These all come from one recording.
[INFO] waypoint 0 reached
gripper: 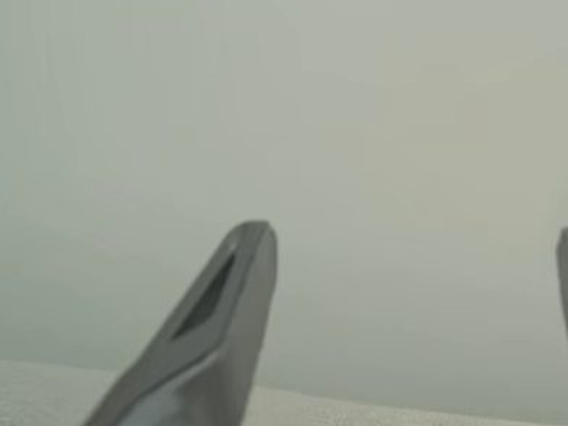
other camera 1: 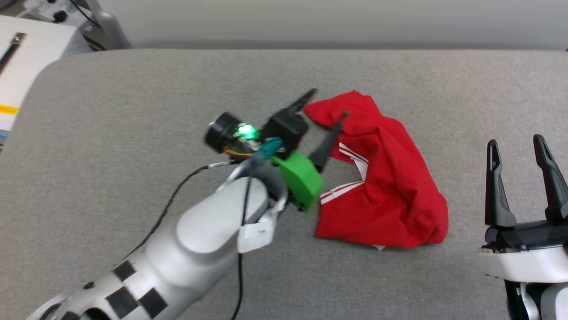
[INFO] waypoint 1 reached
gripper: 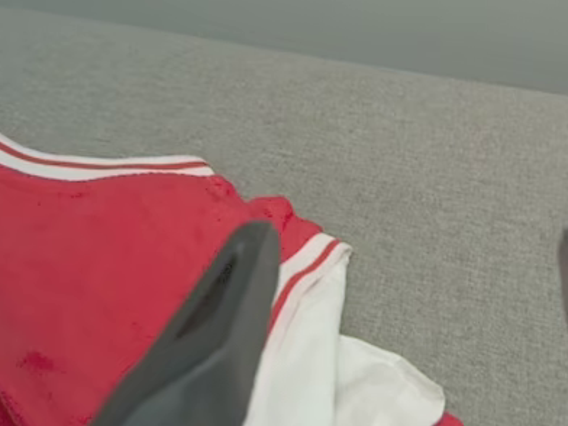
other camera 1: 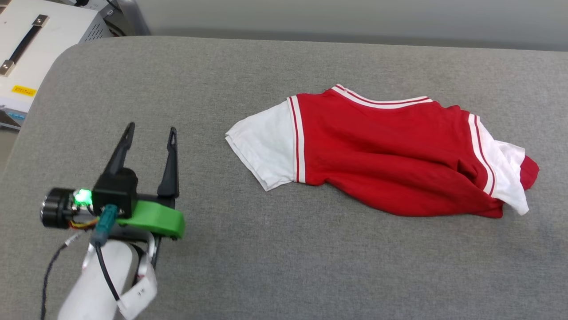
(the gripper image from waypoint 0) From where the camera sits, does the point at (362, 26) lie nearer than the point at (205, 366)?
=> no
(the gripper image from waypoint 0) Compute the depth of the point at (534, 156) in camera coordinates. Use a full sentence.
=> The depth at the point at (534, 156) is 57.8 centimeters.
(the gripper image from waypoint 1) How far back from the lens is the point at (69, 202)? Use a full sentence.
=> From the lens, the point at (69, 202) is about 32.3 centimeters away.
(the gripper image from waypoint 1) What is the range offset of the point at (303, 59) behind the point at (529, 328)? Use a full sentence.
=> Seen from the camera, the point at (303, 59) lies further off than the point at (529, 328) by about 15.9 centimeters.
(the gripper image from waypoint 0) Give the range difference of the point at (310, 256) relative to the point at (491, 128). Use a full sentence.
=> The additional distance from the camera to the point at (310, 256), beyond the point at (491, 128), is 9.4 centimeters.
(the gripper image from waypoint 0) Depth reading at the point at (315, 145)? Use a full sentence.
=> The z-distance from the camera to the point at (315, 145) is 64.0 centimeters.
